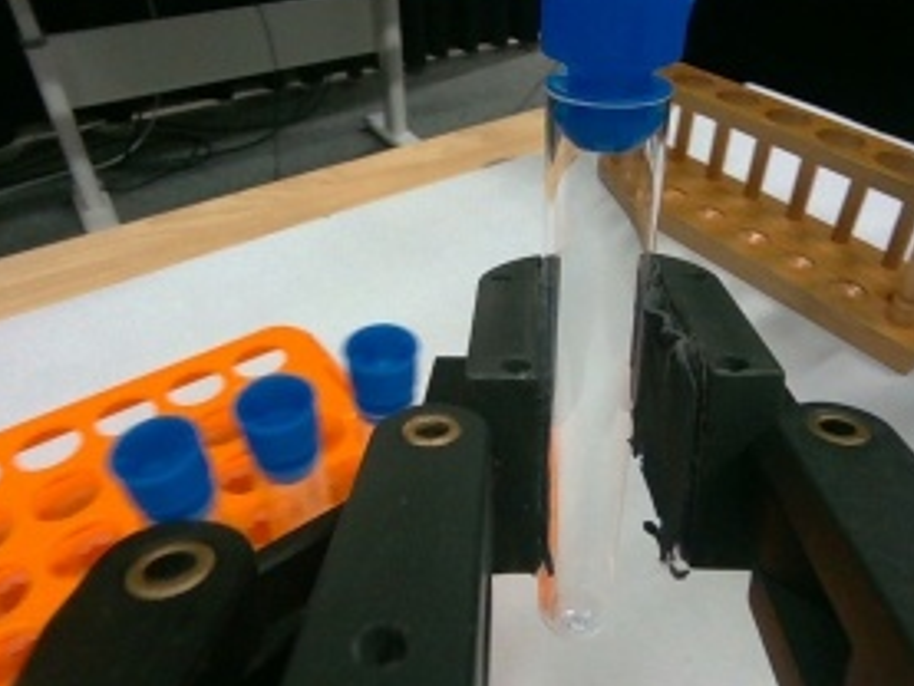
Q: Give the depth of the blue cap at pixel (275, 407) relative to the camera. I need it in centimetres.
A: It's roughly 14.2 centimetres from the lens.
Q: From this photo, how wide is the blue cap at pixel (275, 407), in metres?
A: Probably around 0.013 metres.
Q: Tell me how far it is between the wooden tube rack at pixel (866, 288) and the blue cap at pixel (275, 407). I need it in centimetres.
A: roughly 31.1 centimetres
